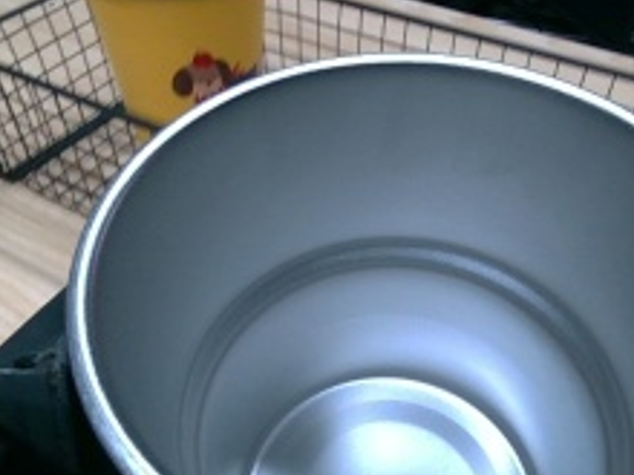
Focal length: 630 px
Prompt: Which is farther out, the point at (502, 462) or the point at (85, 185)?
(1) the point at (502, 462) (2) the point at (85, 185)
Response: (2)

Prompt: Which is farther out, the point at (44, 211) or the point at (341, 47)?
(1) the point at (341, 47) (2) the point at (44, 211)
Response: (1)

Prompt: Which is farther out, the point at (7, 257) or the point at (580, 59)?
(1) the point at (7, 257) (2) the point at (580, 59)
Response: (2)

